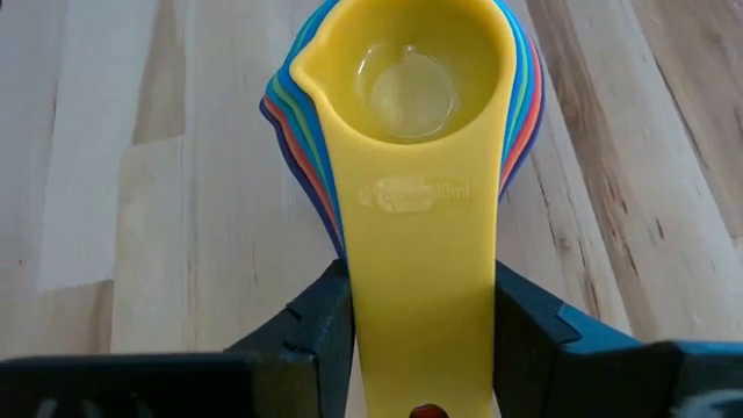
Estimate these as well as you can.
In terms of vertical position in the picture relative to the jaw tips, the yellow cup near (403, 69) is further up.
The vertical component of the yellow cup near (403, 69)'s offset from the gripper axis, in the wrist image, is 5.6 centimeters up.
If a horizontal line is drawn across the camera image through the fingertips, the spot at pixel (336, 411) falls below it.
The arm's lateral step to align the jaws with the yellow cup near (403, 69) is 0.3 centimeters to the left.
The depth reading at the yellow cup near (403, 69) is 11.0 centimeters.
